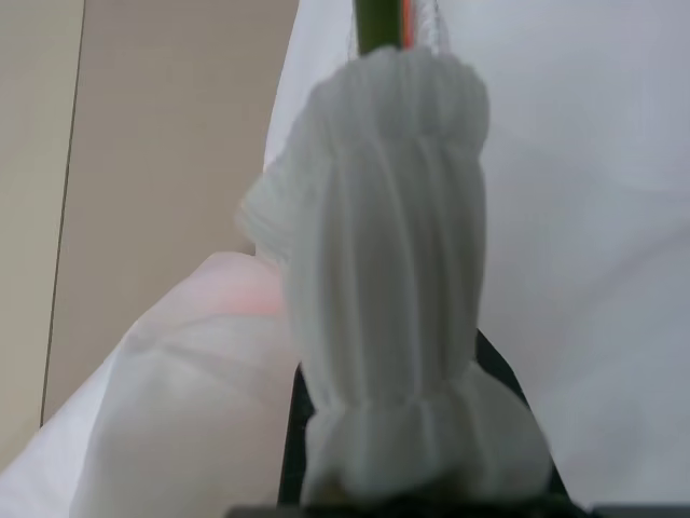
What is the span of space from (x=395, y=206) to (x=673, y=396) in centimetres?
12.2

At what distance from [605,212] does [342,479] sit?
141 mm

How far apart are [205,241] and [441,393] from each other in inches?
6.23

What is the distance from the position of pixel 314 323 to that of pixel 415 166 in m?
0.029

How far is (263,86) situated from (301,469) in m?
0.191

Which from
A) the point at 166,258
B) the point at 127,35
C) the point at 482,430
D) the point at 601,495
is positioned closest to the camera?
the point at 482,430

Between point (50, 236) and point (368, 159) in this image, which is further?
point (50, 236)

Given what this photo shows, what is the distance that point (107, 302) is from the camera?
0.207 m

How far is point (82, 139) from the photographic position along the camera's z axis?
24.7 centimetres

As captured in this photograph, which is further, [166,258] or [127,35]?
[127,35]

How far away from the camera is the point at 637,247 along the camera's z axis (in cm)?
14.2

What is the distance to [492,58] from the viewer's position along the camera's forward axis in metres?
0.176

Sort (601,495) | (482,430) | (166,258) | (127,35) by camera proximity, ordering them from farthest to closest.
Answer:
(127,35)
(166,258)
(601,495)
(482,430)

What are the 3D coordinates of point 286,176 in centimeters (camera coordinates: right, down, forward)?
(-1.0, -1.6, 8.4)

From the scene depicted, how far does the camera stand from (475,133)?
8.4 cm

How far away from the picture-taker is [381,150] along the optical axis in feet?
0.221

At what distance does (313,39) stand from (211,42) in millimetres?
76

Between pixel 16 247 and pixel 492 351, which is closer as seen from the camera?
pixel 492 351

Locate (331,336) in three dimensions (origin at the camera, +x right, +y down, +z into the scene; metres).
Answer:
(-0.001, 0.012, 0.064)

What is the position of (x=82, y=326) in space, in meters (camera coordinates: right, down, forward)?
(-0.126, 0.033, 0.208)

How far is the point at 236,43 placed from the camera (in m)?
0.226

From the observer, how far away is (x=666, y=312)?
5.28 inches

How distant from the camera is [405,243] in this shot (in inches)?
2.55
